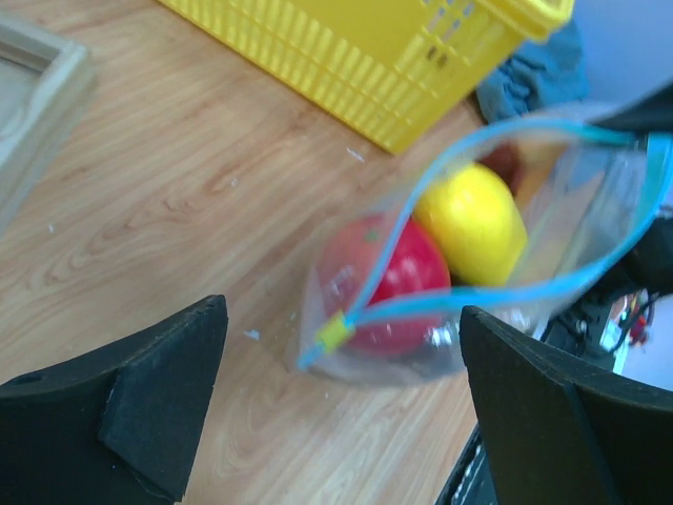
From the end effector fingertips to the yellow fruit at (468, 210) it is 11.9 cm.
